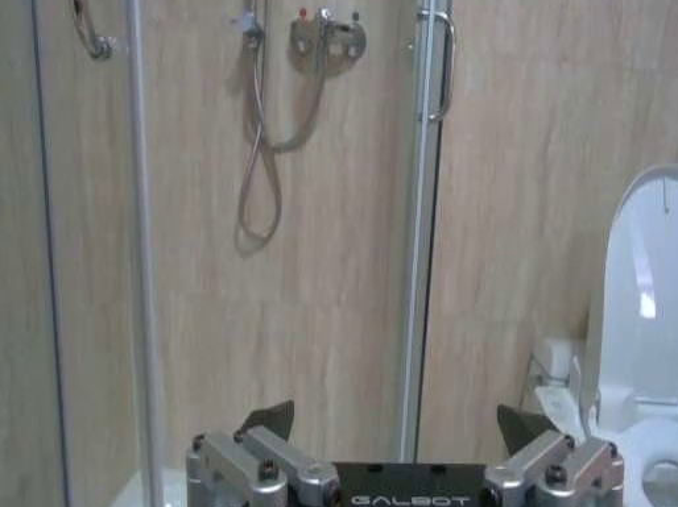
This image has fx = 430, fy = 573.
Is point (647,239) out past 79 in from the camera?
Nope
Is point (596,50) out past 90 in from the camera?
Nope
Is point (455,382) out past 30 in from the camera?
Yep
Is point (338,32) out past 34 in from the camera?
Yep
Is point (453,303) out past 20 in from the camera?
Yep
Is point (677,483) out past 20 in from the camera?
Yep
